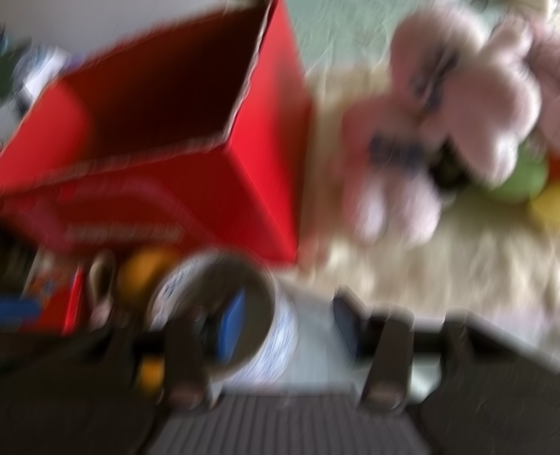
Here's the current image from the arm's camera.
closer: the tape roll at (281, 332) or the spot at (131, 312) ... the tape roll at (281, 332)
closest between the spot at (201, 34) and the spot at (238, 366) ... the spot at (238, 366)
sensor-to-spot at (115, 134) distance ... 41.6 cm
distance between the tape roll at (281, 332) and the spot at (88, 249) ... 20.5 cm
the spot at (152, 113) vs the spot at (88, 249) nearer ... the spot at (88, 249)
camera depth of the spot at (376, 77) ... 34.6 cm
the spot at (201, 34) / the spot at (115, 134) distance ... 21.1 cm
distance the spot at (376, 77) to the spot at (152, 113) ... 27.0 cm
